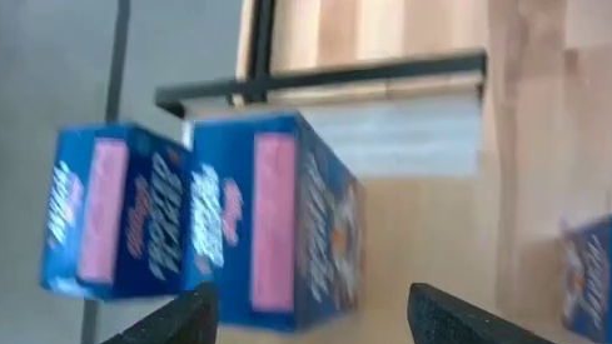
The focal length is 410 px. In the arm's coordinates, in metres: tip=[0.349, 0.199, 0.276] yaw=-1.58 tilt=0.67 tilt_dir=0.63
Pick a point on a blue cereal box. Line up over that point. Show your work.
Blue cereal box: pixel (117, 219)
Where the gripper would land: (397, 298)
Offset right in the image ≈ -0.082 m
Offset up in the image ≈ 0.030 m
Image right, in the arm's axes = (cos(yaw), sin(yaw)) = (cos(-1.58), sin(-1.58)) = (-0.009, -1.000)
Image up, in the arm's axes = (-sin(yaw), cos(yaw)) = (1.000, -0.009)
Move = offset right * image right + offset up * image up = -0.082 * (-0.009, -1.000) + 0.030 * (1.000, -0.009) = (0.031, 0.082) m
New position = tip + move = (0.349, 0.199) + (0.031, 0.082) = (0.380, 0.281) m
Length of the move = sqrt(0.031^2 + 0.082^2) = 0.088 m
Lined up before moving (within 0.02 m)? 0.088 >= 0.02, so no
